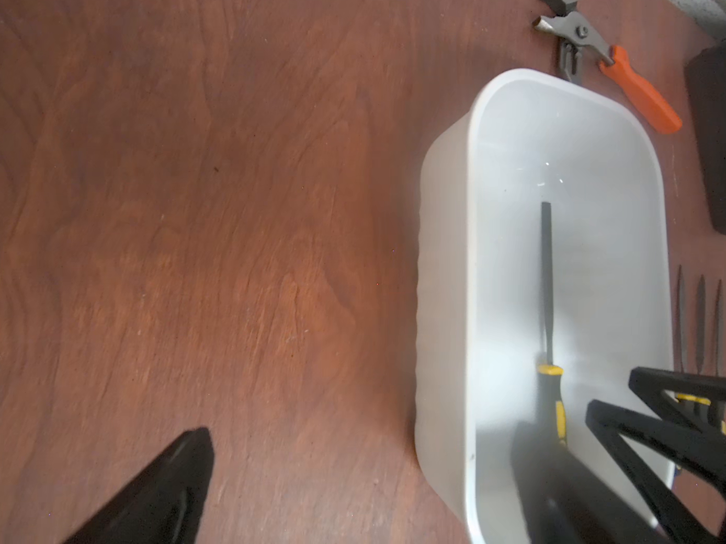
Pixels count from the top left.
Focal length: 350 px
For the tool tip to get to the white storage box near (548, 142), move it fourteen centimetres right, three centimetres up and twenty centimetres forward.
